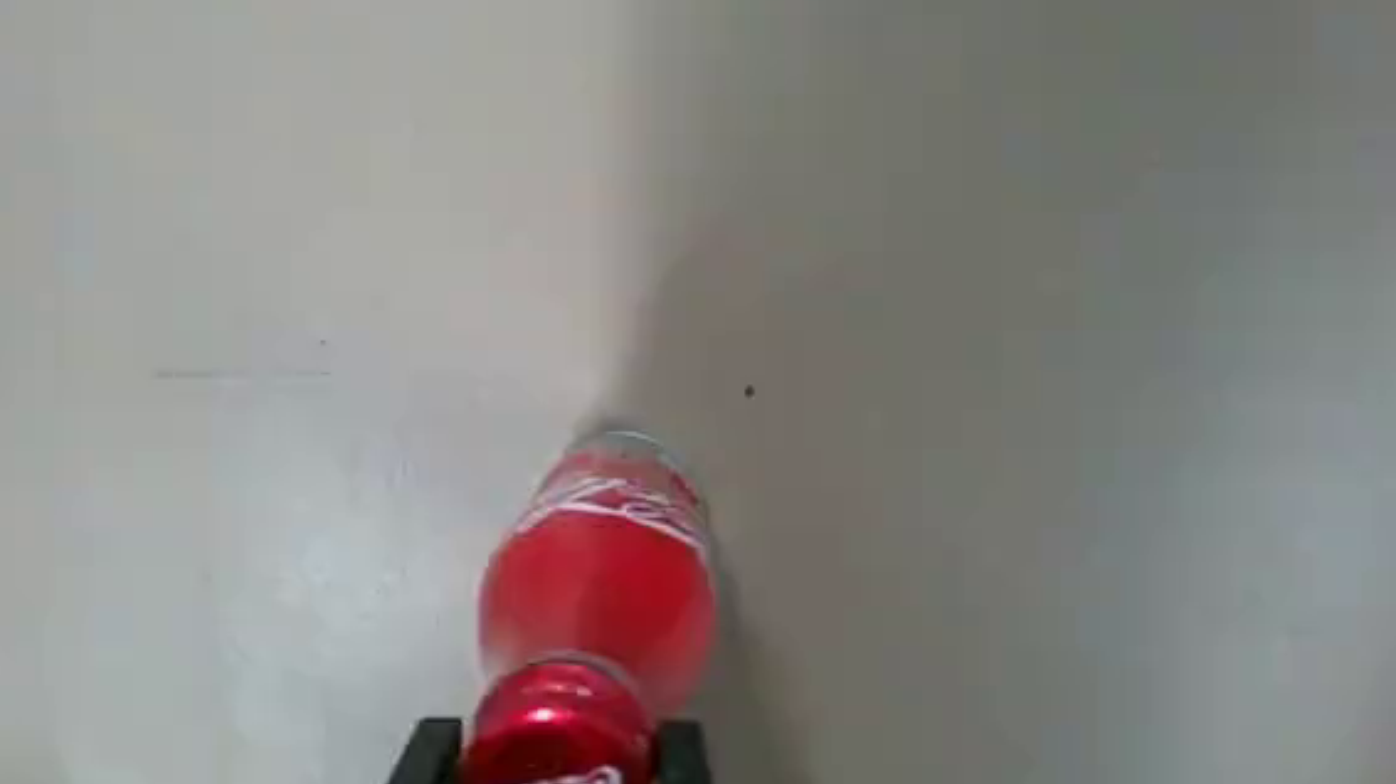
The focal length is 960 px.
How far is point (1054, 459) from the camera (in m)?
0.307
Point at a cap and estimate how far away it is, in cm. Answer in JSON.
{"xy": [561, 738], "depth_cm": 13.2}
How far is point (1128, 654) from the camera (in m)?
0.317
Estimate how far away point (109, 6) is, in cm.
29.5
